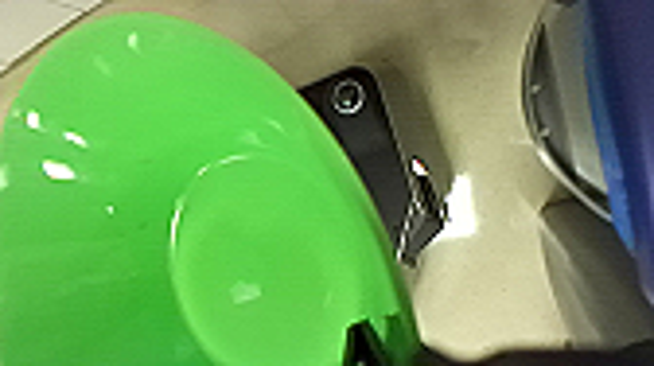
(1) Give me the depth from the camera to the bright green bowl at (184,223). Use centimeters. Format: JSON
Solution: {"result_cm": 19.1}
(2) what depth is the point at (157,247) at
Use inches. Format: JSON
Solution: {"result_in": 7.5}
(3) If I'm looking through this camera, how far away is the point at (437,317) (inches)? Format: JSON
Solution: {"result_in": 35.2}
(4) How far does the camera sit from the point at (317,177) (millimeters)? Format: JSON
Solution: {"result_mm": 169}
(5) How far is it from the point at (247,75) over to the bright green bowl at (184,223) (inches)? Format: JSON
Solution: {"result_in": 3.5}
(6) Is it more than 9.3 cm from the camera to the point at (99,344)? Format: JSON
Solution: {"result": true}
